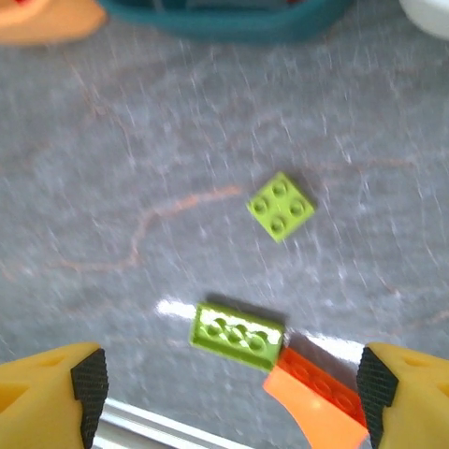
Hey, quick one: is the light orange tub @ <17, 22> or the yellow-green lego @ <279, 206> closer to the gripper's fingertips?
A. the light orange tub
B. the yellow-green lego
B
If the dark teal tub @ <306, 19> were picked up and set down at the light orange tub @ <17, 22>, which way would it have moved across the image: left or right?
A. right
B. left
B
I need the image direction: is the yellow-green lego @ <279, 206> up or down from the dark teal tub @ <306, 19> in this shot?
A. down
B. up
A
